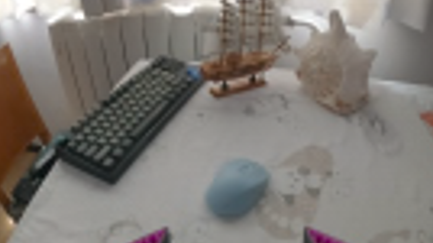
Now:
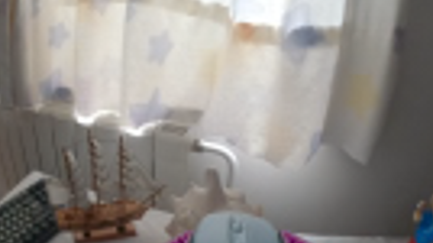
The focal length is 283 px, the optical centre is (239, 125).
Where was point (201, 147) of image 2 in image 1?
[293, 21]
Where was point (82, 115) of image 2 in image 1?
[181, 5]
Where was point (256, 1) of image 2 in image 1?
out of view
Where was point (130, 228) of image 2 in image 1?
[260, 78]
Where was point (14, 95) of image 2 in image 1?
[104, 0]
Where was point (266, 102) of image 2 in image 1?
out of view
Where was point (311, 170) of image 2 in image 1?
[379, 40]
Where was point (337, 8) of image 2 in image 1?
out of view
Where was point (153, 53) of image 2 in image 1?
out of view
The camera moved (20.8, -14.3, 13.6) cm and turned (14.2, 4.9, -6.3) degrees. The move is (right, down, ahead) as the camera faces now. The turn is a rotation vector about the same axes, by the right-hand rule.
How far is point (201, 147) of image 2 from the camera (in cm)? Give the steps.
Match in image 1: (293, 21)
Lens distortion: too large to triangulate
Depth by eye ≈ 72.7 cm
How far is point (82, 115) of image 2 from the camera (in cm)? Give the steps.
Match in image 1: (181, 5)
Lens distortion: too large to triangulate
Depth by eye ≈ 69.0 cm
